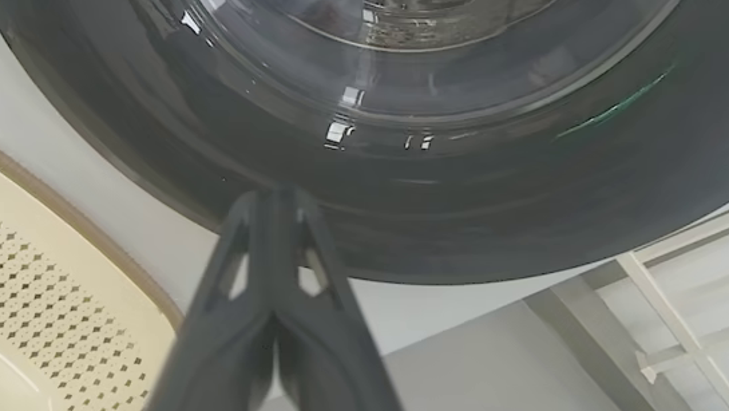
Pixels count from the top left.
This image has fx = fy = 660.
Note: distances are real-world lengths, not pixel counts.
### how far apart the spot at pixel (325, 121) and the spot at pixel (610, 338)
63.9 inches

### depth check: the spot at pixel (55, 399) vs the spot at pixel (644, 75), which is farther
The spot at pixel (55, 399)

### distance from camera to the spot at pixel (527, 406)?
54.3 inches

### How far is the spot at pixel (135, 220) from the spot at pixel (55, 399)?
6.9 inches

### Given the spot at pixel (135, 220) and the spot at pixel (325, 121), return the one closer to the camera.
The spot at pixel (325, 121)

